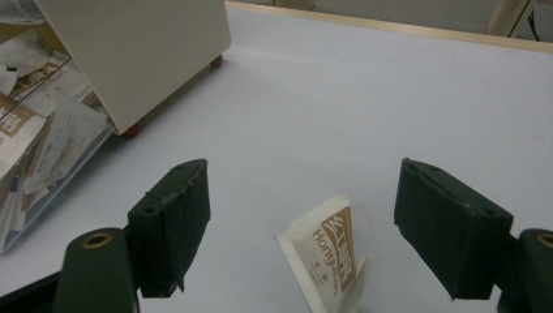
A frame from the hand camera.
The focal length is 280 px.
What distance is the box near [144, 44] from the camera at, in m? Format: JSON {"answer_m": 0.213}
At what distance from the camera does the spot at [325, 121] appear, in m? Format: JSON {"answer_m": 0.242}
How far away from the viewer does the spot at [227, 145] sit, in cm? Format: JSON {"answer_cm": 22.9}
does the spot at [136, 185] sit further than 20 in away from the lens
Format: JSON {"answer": false}
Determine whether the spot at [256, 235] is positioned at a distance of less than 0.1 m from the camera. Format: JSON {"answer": false}
